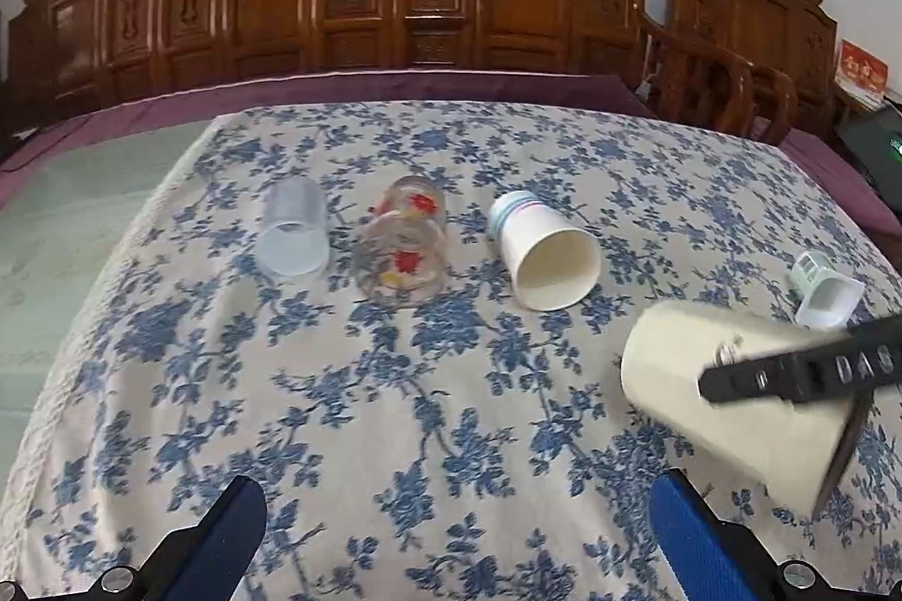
### To carry the white paper cup at pixel (551, 259) over to the frosted plastic cup at pixel (294, 248), should the arm head toward the right side of the frame?
[1] yes
[2] no
2

### To line the white paper cup at pixel (551, 259) up vertically with the frosted plastic cup at pixel (294, 248) in the picture, must the white paper cup at pixel (551, 259) slide to the right?
[1] no
[2] yes
1

